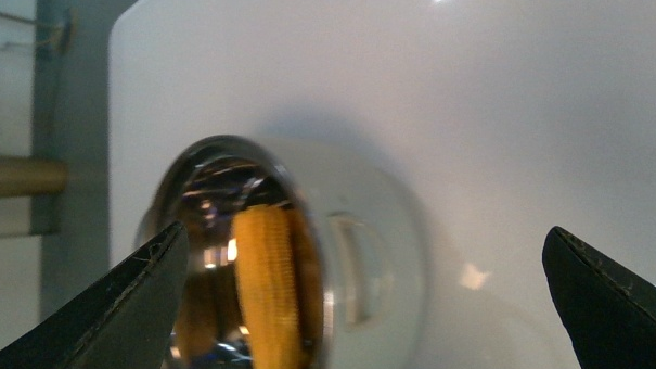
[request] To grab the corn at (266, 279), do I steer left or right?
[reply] Left.
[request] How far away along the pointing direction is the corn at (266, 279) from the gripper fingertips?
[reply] 18.2 centimeters.
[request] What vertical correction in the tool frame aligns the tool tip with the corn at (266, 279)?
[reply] 21.2 centimeters down.
